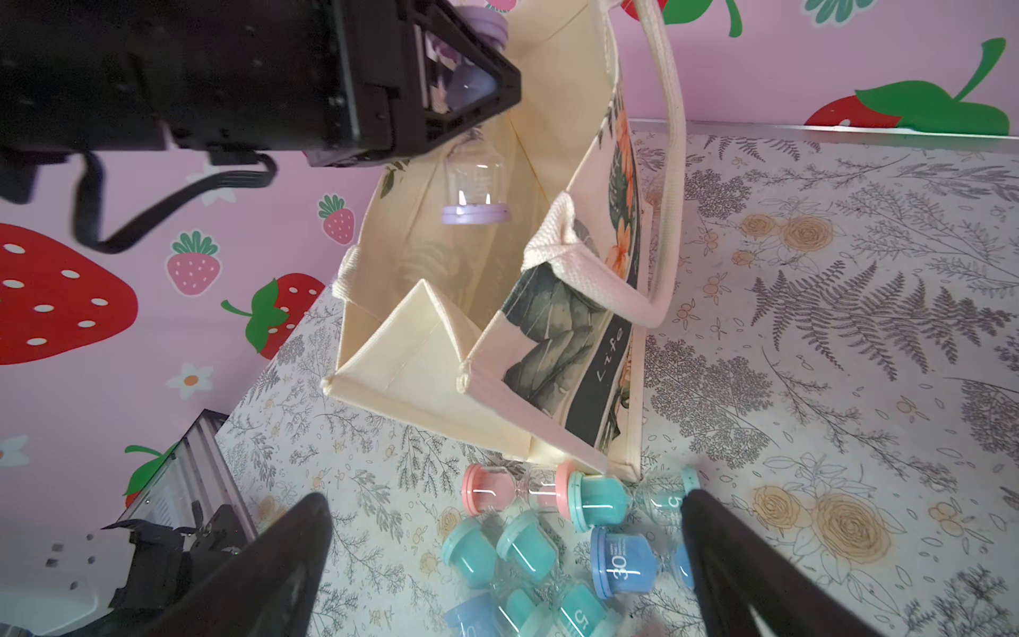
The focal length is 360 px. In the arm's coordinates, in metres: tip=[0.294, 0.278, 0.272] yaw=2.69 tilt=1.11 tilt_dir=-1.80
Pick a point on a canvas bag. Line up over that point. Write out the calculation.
Canvas bag: pixel (556, 309)
Spot straight below the gripper: (625, 556)
Error right in the image ≈ 0.008 m, after correcting for the viewing angle (in raw pixels, the point is left of the landing spot)
Error up in the image ≈ 0.088 m
Image right, in the arm's axes = (cos(yaw), sin(yaw)) = (cos(2.69), sin(2.69)) = (-0.900, 0.436)
Image up, in the arm's axes = (-sin(yaw), cos(yaw)) = (-0.436, -0.900)
Move = error right · image right + error up · image up = 0.008 · (-0.900, 0.436) + 0.088 · (-0.436, -0.900) = (-0.046, -0.076) m
Goal = tip + move = (0.294, 0.278) + (-0.046, -0.076) = (0.248, 0.202) m
Distance to move = √((-0.046)² + (-0.076)²) = 0.089 m
Lined up to begin with (within 0.02 m)? 0.089 ≥ 0.02, so no
